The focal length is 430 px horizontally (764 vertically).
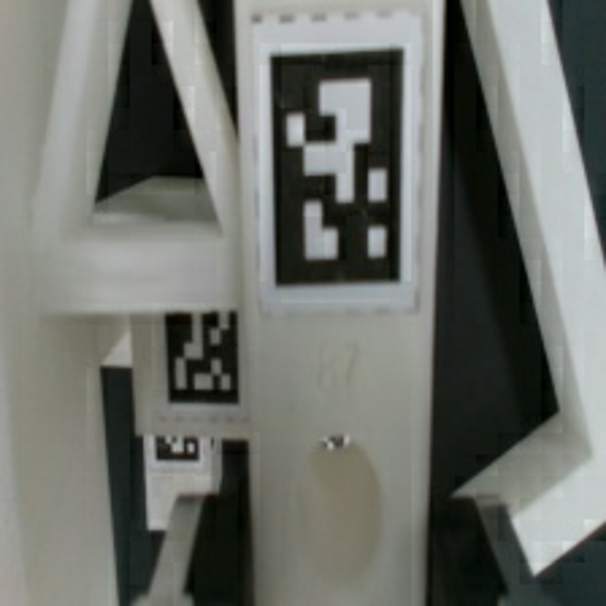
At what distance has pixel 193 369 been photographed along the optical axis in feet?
0.389

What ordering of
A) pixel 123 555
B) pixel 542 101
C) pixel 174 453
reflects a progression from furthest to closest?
pixel 123 555 → pixel 174 453 → pixel 542 101

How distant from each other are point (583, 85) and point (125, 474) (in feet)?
0.828

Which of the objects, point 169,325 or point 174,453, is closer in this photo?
point 169,325

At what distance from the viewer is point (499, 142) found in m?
0.199

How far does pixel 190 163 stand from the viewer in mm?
210

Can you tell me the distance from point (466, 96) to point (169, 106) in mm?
141

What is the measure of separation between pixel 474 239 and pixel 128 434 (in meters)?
0.187

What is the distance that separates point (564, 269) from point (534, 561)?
3.03 inches

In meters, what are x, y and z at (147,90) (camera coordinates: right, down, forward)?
(-0.077, -0.056, 0.206)

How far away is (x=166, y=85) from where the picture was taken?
205 millimetres

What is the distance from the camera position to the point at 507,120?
0.181 metres

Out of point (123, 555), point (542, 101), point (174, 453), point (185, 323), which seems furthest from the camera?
point (123, 555)

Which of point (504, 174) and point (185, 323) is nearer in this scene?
point (185, 323)

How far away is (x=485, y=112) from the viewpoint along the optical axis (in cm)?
20.1

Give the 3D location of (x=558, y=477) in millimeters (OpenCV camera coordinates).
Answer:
(115, 46, 196)

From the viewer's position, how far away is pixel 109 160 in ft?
0.692

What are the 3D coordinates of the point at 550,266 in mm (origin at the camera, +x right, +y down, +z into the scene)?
(102, -7, 180)

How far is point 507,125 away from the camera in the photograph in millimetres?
183

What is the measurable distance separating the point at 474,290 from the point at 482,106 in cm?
5.0

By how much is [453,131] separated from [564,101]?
0.046m

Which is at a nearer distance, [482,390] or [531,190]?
[531,190]

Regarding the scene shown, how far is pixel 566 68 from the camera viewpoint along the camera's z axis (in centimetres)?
19.7
